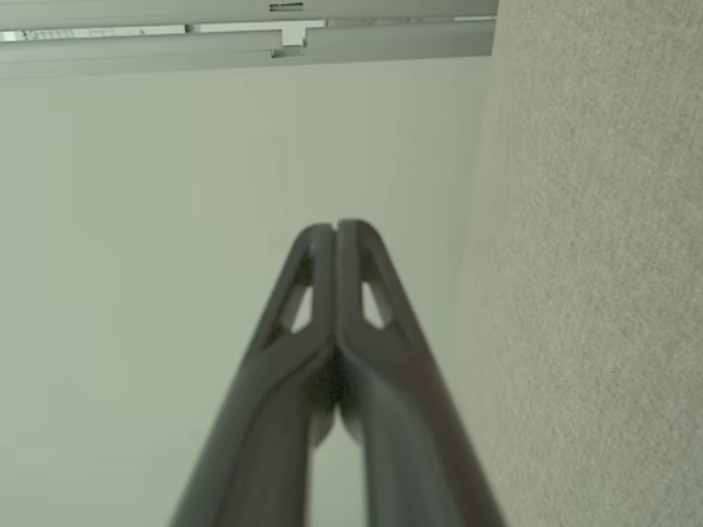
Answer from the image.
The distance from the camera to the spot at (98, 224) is 0.766m.
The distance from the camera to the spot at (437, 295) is 0.908m.
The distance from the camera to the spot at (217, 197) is 0.763m.
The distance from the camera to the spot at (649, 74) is 0.222m.
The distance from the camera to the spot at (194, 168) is 0.736m.
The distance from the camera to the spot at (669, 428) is 0.232m.
